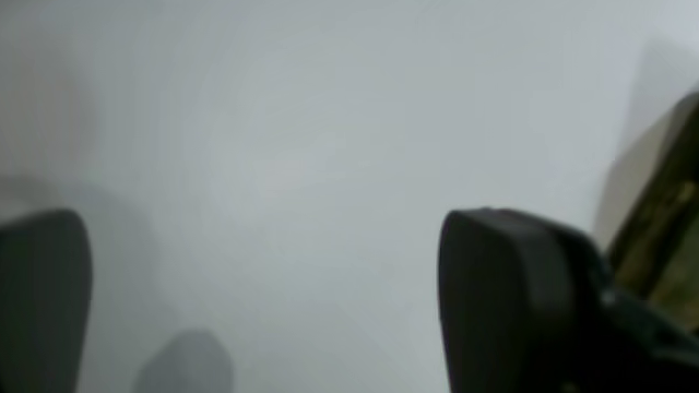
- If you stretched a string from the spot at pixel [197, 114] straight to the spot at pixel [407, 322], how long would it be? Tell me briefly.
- Estimated: 11.7 cm.
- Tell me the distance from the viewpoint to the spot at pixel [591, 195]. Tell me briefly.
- 24.2 cm.
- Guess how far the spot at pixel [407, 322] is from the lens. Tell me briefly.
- Roughly 21.6 cm from the viewpoint.
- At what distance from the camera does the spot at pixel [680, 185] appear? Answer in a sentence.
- It's about 23.7 cm away.
